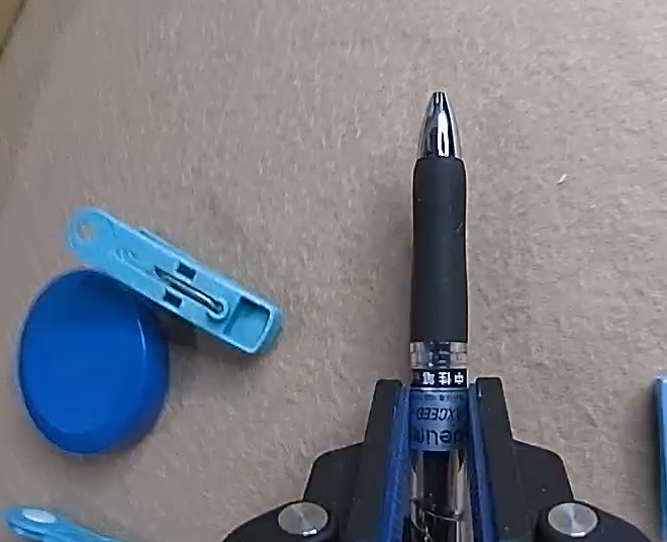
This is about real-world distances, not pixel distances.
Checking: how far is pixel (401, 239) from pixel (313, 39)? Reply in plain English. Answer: roughly 6.4cm
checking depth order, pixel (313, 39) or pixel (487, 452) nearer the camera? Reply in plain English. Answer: pixel (487, 452)
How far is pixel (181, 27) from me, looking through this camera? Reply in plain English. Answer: Close to 18.5cm.
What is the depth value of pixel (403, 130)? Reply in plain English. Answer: Around 15.2cm.
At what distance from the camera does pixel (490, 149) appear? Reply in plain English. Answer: 14.3cm, roughly.
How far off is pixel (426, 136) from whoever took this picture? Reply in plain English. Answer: Looks like 13.5cm.
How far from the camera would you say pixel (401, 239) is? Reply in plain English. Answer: Depth: 14.7cm.
